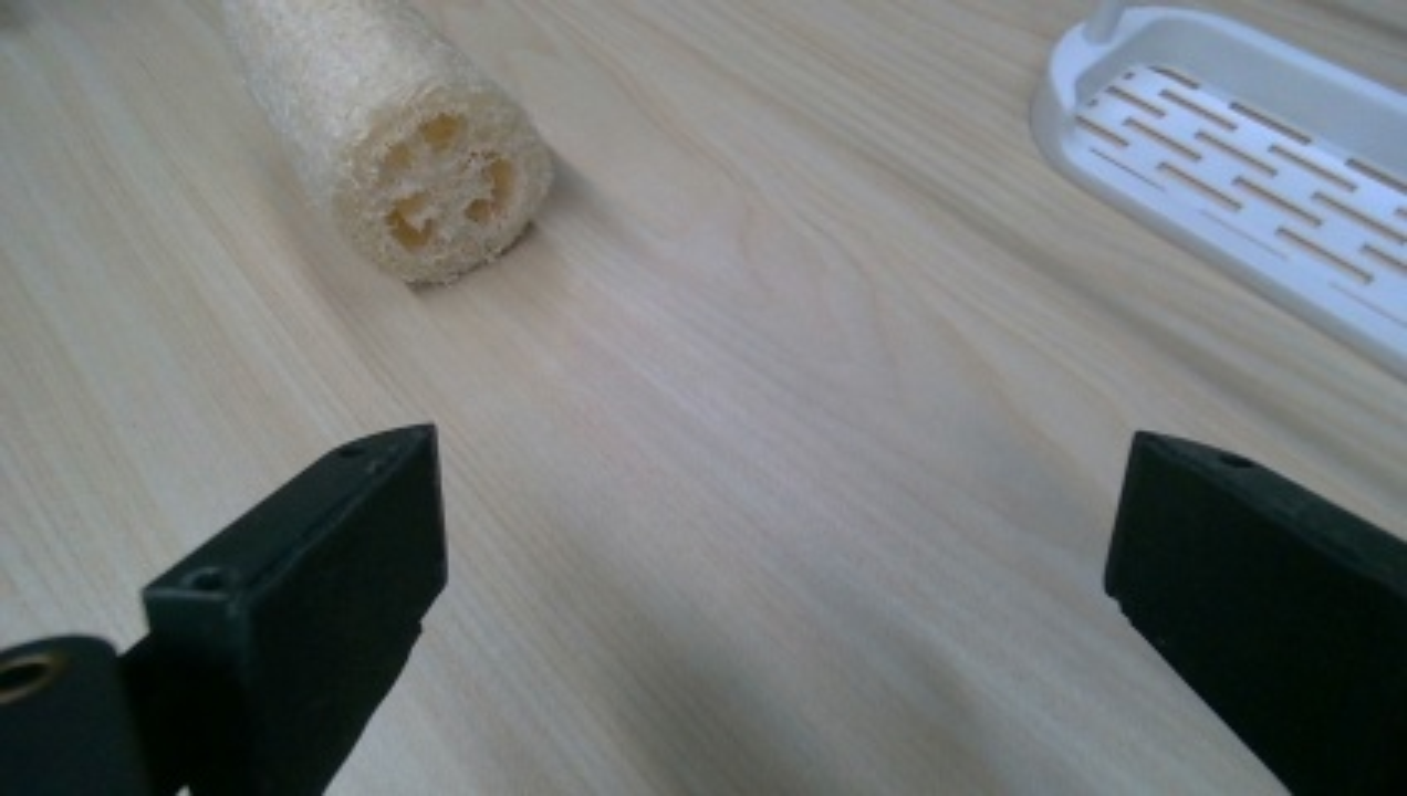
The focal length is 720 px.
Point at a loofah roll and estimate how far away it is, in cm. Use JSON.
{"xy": [423, 160], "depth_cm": 14.9}
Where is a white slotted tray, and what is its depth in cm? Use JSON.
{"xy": [1212, 127], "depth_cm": 19.4}
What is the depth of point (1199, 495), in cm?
7.7
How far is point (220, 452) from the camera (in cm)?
15.4
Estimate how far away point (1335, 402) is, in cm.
15.2
